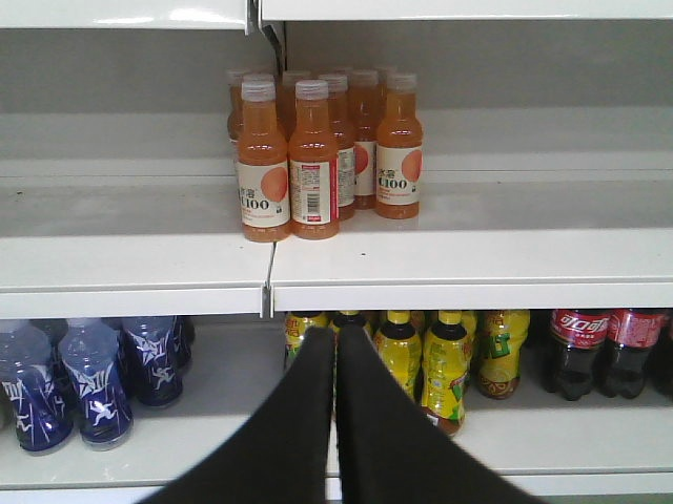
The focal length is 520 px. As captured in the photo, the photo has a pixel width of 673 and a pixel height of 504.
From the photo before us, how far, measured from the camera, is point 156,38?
782 mm

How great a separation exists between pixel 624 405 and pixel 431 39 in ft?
2.10

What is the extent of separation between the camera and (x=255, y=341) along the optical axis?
0.97 metres

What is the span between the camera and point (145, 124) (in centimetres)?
83.8

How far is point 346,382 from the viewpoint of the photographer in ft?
0.30

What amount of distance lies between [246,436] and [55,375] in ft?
2.52

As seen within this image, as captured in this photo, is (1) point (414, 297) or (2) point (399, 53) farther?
(2) point (399, 53)

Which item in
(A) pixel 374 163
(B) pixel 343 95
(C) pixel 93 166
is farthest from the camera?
(C) pixel 93 166

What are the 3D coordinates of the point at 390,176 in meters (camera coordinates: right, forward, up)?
(0.078, 0.718, 0.082)

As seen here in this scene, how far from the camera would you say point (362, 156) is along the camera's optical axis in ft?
2.41

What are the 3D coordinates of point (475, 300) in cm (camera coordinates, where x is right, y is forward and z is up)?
(15.8, 58.1, -7.2)

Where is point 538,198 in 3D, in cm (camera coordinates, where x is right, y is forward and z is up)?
(31.8, 80.8, 5.8)

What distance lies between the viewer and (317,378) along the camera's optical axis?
91 millimetres

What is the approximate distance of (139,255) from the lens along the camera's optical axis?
2.090 feet

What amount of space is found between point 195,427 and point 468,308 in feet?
1.50

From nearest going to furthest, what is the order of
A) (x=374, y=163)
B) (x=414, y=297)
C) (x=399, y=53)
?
1. (x=414, y=297)
2. (x=374, y=163)
3. (x=399, y=53)

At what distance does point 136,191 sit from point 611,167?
0.79 metres

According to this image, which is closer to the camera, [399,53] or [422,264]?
[422,264]

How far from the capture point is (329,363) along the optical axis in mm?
97

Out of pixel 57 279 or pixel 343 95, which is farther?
pixel 343 95

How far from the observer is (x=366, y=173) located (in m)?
0.75

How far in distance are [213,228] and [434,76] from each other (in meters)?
0.42

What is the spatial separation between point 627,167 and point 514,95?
0.777 feet
